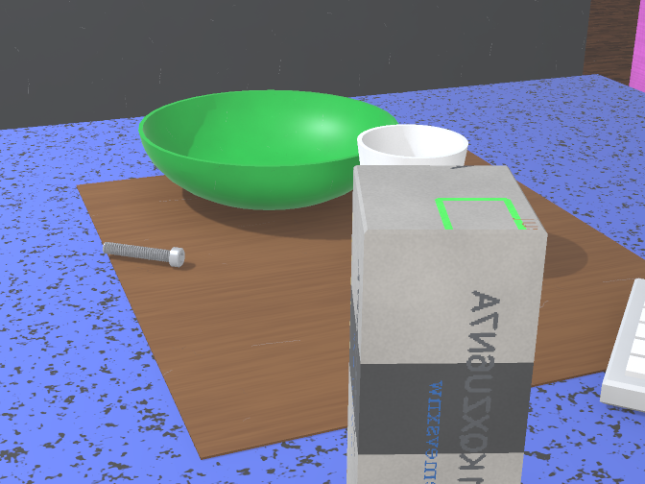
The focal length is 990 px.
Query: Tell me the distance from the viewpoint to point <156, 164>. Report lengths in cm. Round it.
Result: 71 centimetres
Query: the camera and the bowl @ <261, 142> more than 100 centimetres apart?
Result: no
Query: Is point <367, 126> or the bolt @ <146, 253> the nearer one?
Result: the bolt @ <146, 253>
